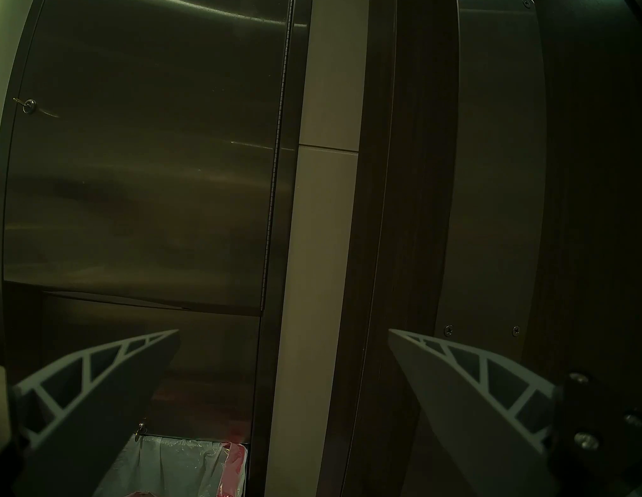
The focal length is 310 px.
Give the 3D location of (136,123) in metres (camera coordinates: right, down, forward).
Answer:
(-0.234, -0.163, 0.356)

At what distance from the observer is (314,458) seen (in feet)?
1.475

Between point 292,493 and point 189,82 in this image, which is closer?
point 189,82

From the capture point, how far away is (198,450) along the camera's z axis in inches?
17.64

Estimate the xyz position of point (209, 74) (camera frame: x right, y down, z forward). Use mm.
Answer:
(-136, -219, 358)

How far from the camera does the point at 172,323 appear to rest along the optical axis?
1.284 feet

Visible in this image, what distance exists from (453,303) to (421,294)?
0.048 meters

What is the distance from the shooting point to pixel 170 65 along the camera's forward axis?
0.354m

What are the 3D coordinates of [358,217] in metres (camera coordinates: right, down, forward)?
(0.048, -0.039, 0.393)

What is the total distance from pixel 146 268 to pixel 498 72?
538 millimetres

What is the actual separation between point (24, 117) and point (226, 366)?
18.35 inches

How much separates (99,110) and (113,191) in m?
0.112

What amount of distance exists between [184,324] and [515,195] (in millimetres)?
478

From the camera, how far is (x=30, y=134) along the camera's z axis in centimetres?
34.0

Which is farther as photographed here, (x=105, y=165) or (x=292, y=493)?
(x=292, y=493)

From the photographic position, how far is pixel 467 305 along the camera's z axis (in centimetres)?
41.5

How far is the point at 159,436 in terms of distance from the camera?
1.464ft

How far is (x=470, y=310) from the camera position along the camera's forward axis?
16.37 inches

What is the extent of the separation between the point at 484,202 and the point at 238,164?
1.050 ft

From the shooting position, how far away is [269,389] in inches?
16.34
